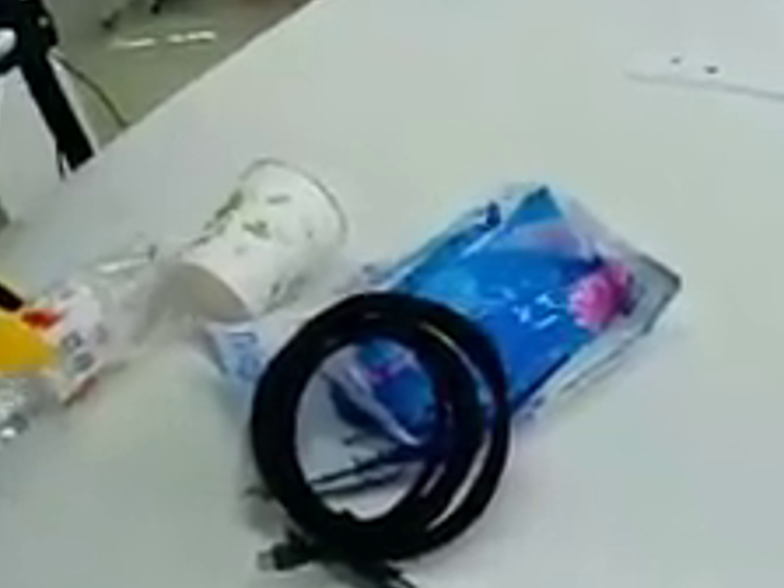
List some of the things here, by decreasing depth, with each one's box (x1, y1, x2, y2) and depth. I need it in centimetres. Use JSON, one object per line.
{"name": "paper cup", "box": [175, 161, 346, 322], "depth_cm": 39.1}
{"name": "blue plastic package", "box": [210, 186, 679, 483], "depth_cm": 33.5}

